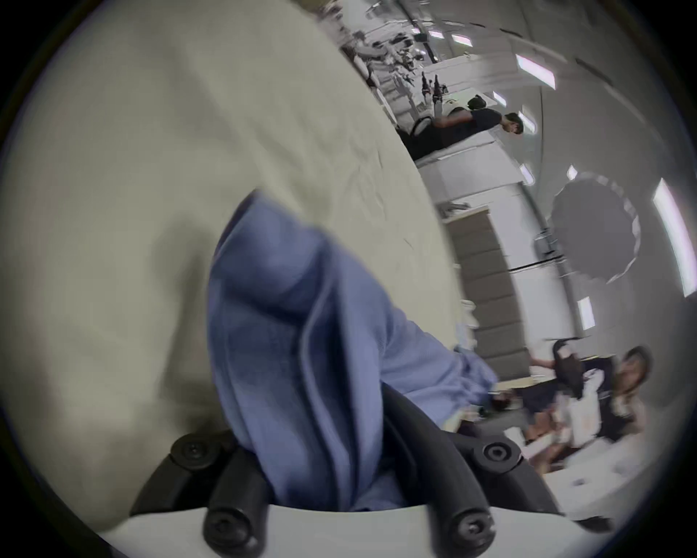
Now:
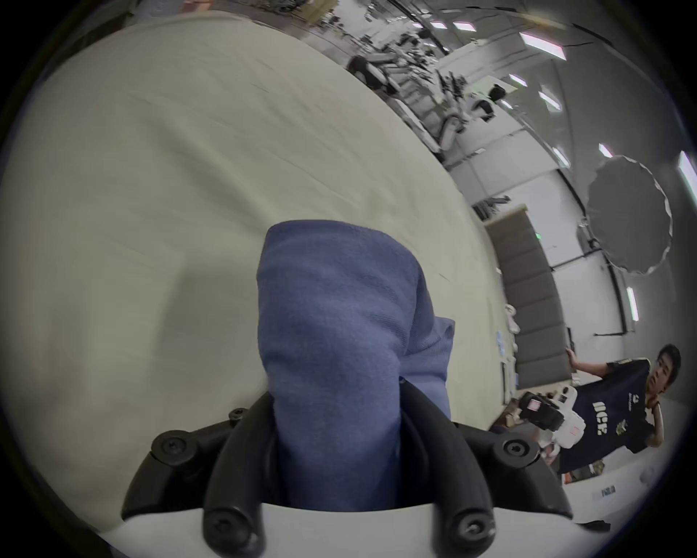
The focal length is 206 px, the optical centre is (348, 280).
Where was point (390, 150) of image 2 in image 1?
[361, 111]
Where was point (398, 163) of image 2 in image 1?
[368, 124]
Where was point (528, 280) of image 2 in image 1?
[486, 279]
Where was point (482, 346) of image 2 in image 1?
[446, 336]
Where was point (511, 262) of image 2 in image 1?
[469, 260]
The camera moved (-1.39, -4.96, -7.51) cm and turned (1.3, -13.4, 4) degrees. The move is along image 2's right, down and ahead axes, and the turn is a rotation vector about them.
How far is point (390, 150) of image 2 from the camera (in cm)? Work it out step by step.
Same point in image 1: (361, 111)
Lens distortion: too large to triangulate
Depth by eye ≈ 39.7 cm
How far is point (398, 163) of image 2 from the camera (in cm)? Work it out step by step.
Same point in image 1: (368, 124)
Lens distortion: too large to triangulate
Depth by eye ≈ 39.6 cm
